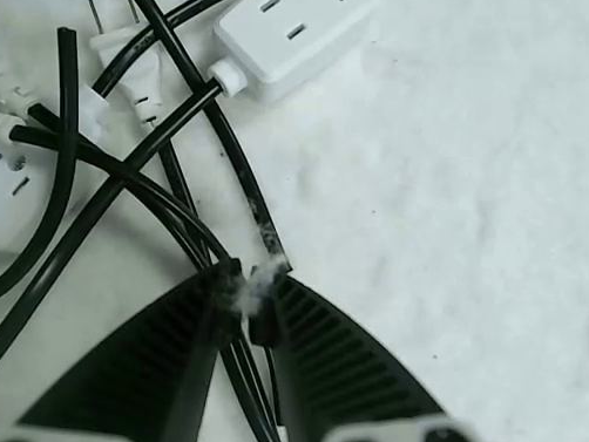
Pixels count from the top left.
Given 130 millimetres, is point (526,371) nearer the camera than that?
No
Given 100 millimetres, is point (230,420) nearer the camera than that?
No
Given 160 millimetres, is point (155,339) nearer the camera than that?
Yes
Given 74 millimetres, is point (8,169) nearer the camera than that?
No
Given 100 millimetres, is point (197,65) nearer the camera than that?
No
